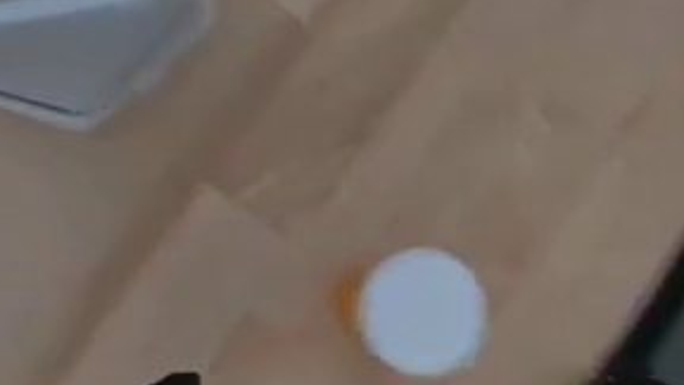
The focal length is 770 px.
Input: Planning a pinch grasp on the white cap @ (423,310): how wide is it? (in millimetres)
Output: 46
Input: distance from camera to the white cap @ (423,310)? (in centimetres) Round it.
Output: 28
